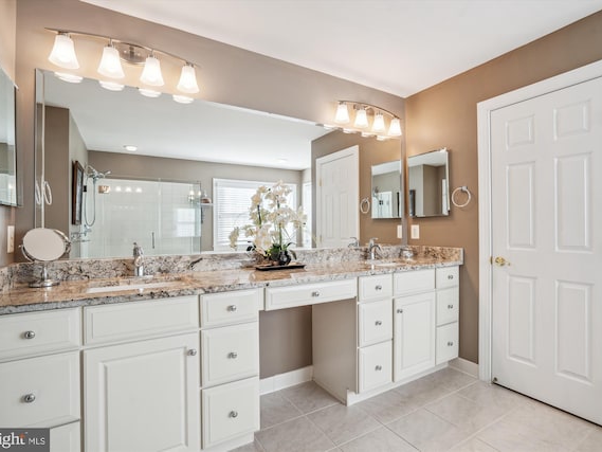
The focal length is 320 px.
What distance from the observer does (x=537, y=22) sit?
1.90m

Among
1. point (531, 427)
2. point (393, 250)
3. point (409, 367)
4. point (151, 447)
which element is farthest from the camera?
point (393, 250)

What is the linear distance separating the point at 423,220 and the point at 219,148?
1.85 meters

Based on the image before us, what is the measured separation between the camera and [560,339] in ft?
6.43

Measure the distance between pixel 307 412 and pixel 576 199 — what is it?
6.94ft

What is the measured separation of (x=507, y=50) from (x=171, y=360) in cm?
285

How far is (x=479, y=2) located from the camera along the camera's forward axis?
1738 mm

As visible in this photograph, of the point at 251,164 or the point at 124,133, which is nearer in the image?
the point at 124,133

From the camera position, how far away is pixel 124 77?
1.89m

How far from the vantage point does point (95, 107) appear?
1.86 m

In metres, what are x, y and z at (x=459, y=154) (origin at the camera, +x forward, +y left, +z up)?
(2.56, -1.30, 0.59)

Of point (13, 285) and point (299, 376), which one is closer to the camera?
point (13, 285)

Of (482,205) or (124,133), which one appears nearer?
(124,133)

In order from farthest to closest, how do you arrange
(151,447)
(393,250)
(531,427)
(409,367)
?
(393,250) → (409,367) → (531,427) → (151,447)

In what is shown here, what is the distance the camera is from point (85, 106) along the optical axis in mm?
1843

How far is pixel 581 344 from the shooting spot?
73.1 inches

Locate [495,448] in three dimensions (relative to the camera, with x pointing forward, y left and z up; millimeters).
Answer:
(1633, -1023, -1165)

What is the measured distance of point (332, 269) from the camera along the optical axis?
216cm

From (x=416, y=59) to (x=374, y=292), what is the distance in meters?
1.74

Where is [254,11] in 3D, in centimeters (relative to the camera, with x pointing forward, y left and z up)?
(186, 26, 123)

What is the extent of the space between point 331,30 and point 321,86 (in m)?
0.54

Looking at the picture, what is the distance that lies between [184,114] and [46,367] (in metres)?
1.50

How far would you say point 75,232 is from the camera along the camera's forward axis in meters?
1.79
